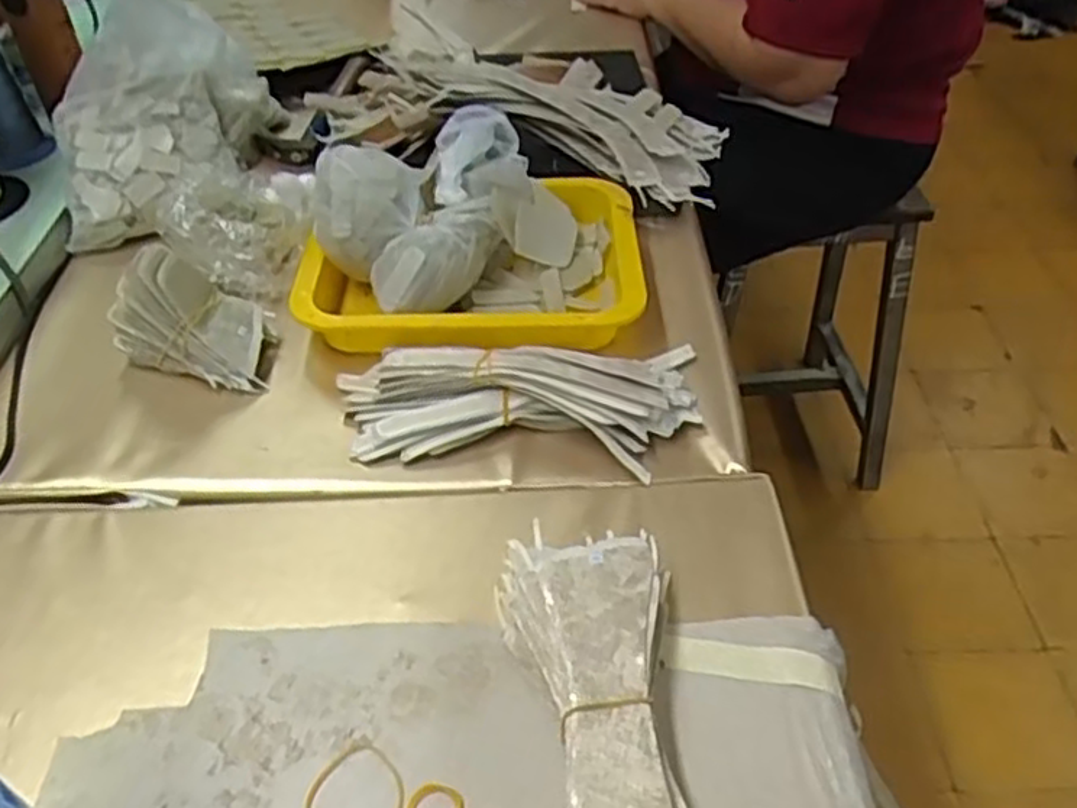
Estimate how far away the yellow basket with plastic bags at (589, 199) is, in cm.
70.3
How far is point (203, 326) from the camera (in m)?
0.61
